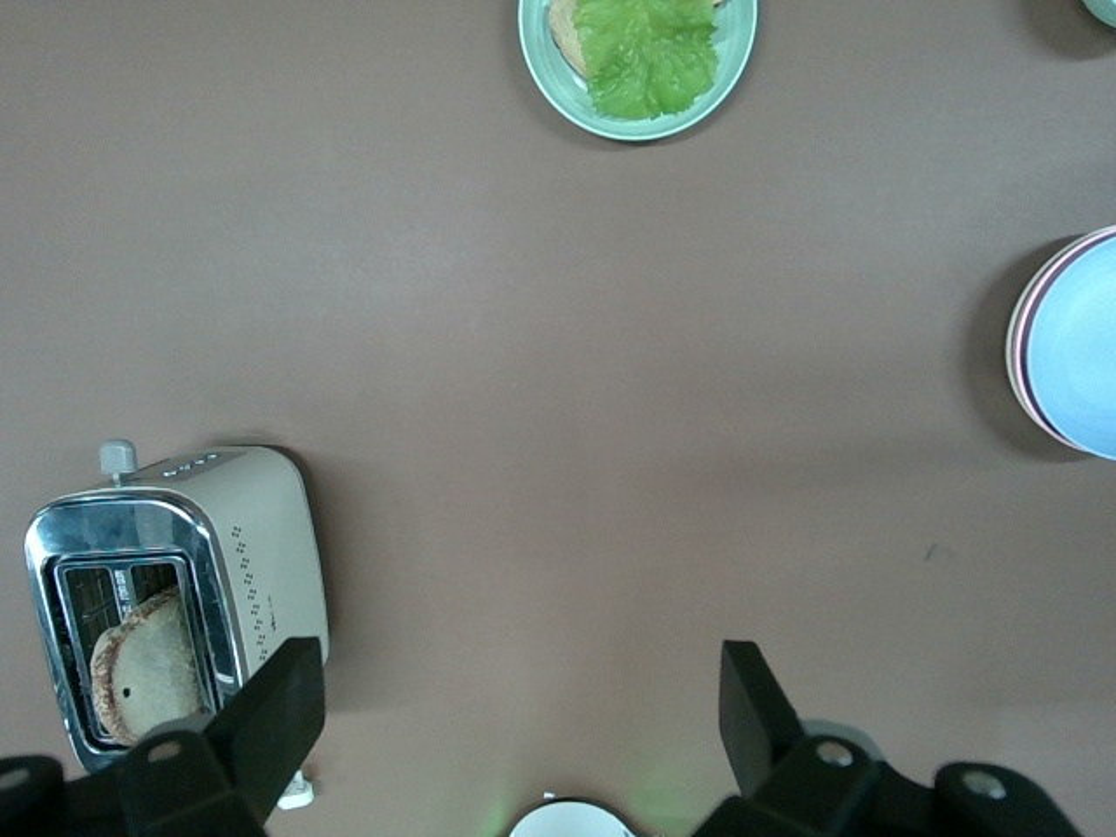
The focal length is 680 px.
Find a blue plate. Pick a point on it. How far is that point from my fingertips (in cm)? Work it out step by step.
Where the fingertips would meet: at (521, 681), depth ≈ 16.4 cm
Blue plate: at (1085, 342), depth ≈ 58.3 cm
Ahead = object depth − fingertip depth = 58.3 − 16.4 = 41.9 cm
Right of the fingertips ≈ 46.5 cm
Down from the fingertips ≈ -13.5 cm
Total distance = √(ahead² + right² + down²) = √(41.9² + 46.5² + (-13.5)²) = 64.0 cm
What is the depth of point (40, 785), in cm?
9.7
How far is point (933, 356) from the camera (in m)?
0.623
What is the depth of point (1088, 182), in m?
0.594
